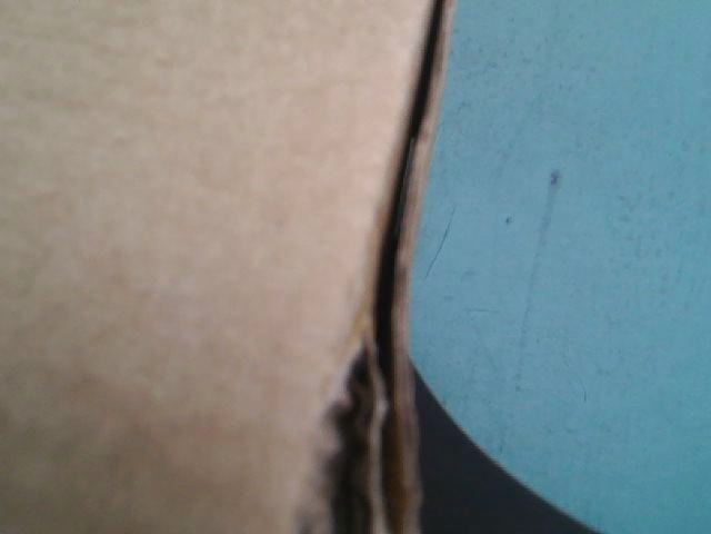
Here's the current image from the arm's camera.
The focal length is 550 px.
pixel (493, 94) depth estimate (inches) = 13.0
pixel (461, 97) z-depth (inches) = 13.0
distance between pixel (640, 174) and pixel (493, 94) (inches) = 3.8
